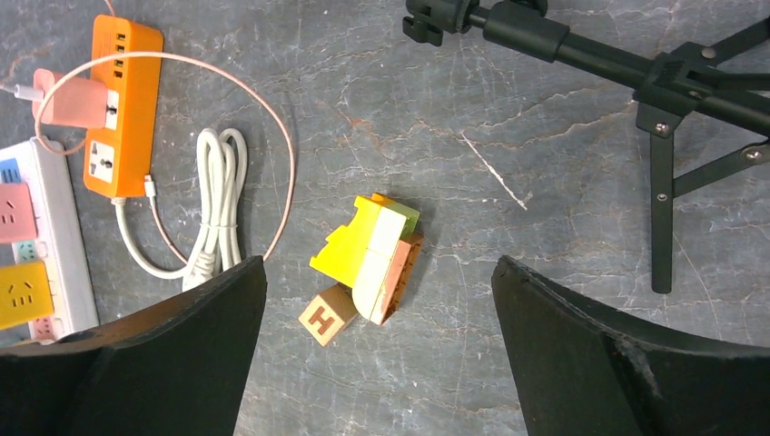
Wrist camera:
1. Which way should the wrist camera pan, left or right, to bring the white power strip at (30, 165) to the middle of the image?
left
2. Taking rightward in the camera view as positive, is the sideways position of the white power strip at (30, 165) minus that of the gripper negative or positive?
negative
